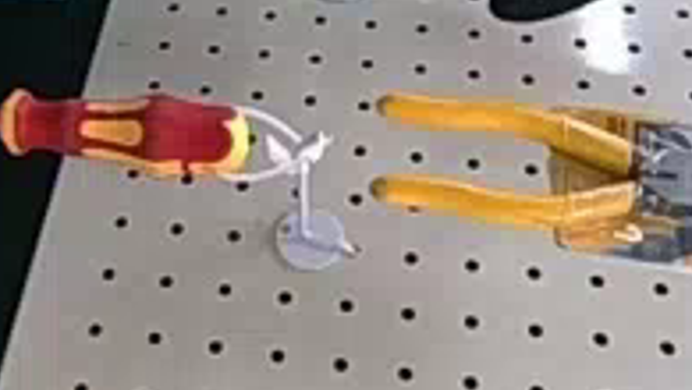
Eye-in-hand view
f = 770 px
What's the distance to the spot at pixel (69, 257) from the camera position in centimeters? Digits only.

36.6

What's the distance to the screwdriver at (118, 132) from the camera position in centimeters? Digits only.

29.3

What's the distance to the spot at pixel (314, 154) from the camera position in centimeters? Digits only.

30.8

What's the distance to the spot at pixel (477, 260) from the camera position in centimeters? Digits only.

39.1

What's the distance to the spot at pixel (338, 101) from the camera position in centimeters? Digits only.

42.9

What's the distance to the spot at pixel (477, 5) from the camera position in centimeters? Digits only.

47.3

Estimate depth: the spot at pixel (264, 366). (Unit: centimeters) Digits only.

35.2

How much distance separates the camera from the spot at pixel (647, 40) in centimeters? Digits only.

47.0

